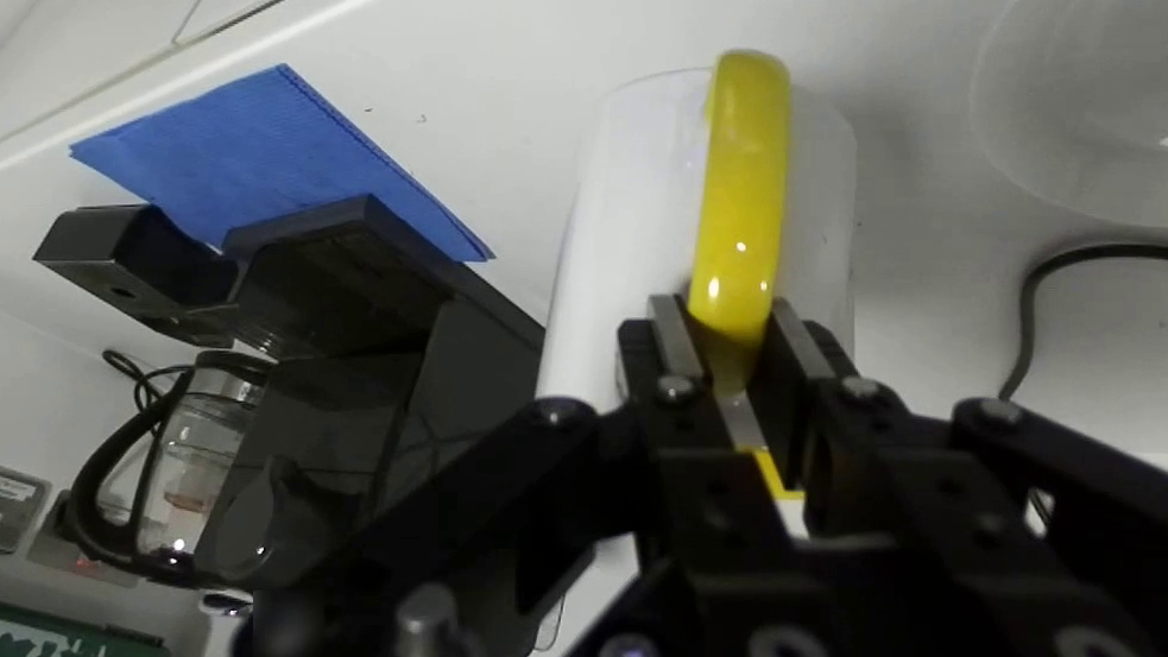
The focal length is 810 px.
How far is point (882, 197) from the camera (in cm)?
41.5
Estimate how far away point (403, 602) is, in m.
0.085
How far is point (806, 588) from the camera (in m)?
0.078
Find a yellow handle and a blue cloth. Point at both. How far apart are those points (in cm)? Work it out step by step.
Yellow handle: pixel (747, 109), depth ≈ 16.1 cm
Blue cloth: pixel (252, 155), depth ≈ 52.1 cm
Difference across the image ≈ 23.7 cm
Depth difference = 52.1 - 16.1 = 36.0 cm
Distance = sqrt(difference across the image^2 + depth difference^2) = sqrt(23.7^2 + 36.0^2) = 43.1 cm
